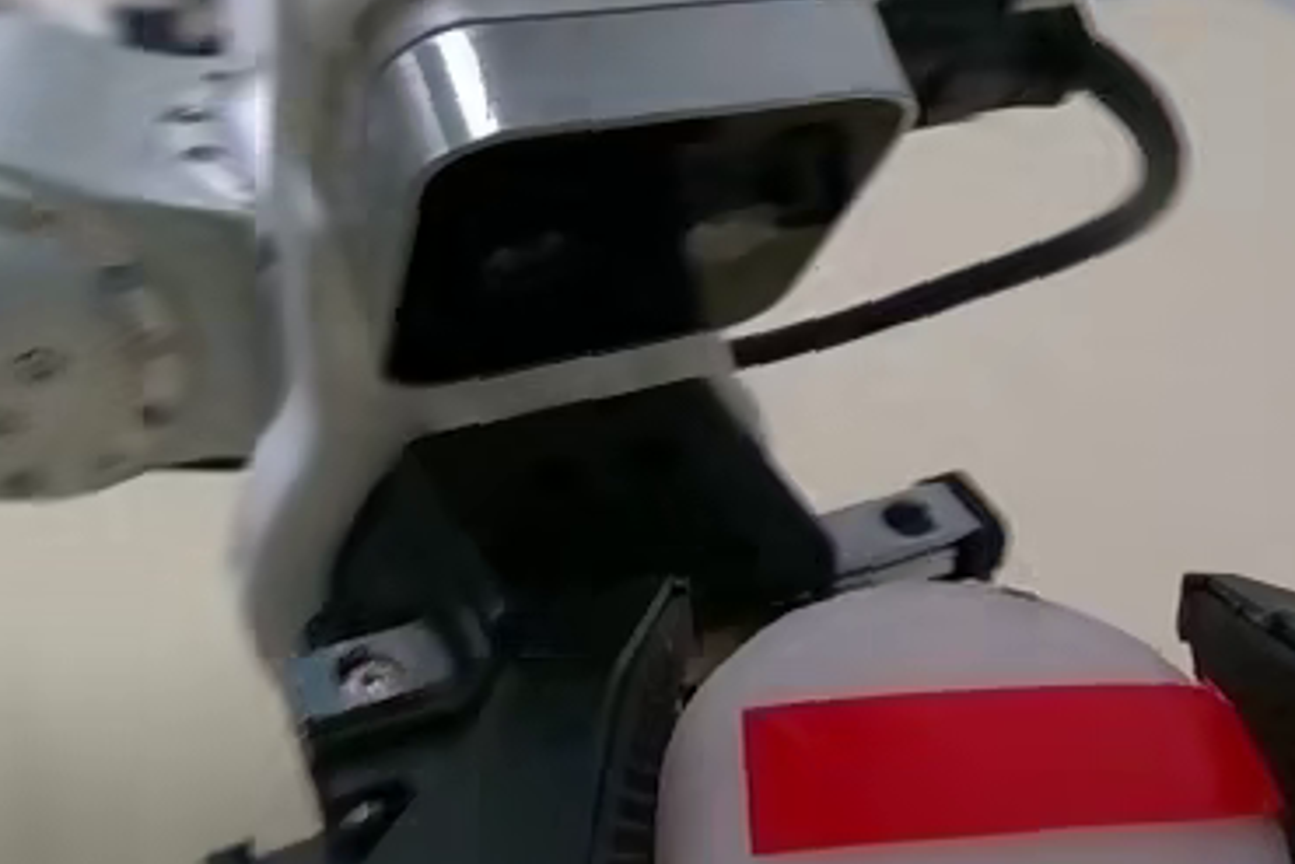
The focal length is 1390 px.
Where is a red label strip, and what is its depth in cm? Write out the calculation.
Location: (1121, 753)
Edge pixels: (746, 781), (1252, 742)
Apparent size = sqrt((1252 - 746)**2 + (781 - 742)**2) = 508 px
True size ~ 3.0 cm
Distance from the camera = focal length * true size / apparent size = 1390 * 3.0 / 508 = 8.2 cm
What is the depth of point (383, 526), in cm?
15.2
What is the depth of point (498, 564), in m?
0.14
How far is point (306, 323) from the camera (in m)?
0.14
